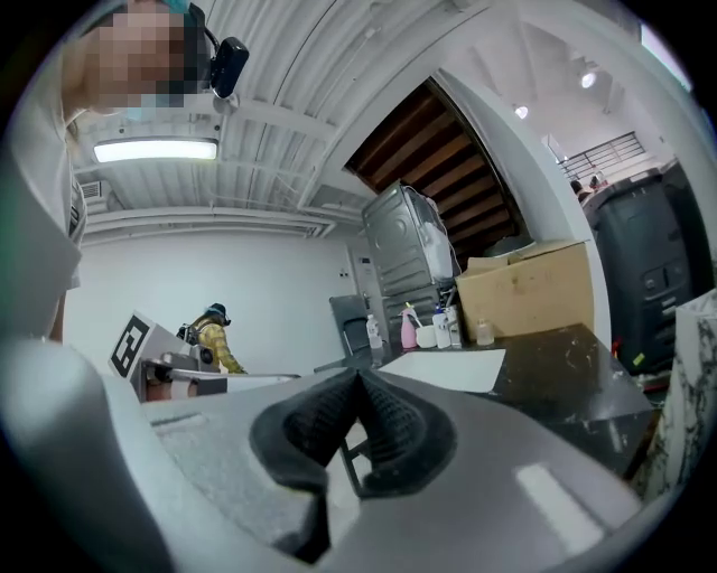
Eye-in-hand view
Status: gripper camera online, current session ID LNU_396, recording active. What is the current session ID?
LNU_396
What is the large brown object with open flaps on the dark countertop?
It is a cardboard box.
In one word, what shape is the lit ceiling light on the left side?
Rectangular
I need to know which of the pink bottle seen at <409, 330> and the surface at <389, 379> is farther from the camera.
Depth comparison of the pink bottle seen at <409, 330> and the surface at <389, 379>: the farther is the pink bottle seen at <409, 330>.
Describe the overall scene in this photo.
This is a wide fisheye view of an indoor workspace with white walls and a white ribbed ceiling, seen past dark gripper fingers. A dark counter on the right holds several bottles and other items, with stacked metal appliances behind it. A person in a yellow plaid shirt stands in the background, and another person is partly visible close by at the upper left.
